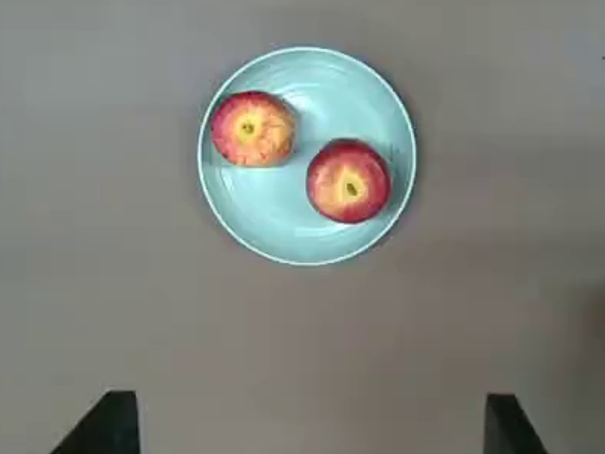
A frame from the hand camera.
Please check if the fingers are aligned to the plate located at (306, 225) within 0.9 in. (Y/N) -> N
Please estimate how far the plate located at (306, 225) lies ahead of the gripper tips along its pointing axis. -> 16.3 in
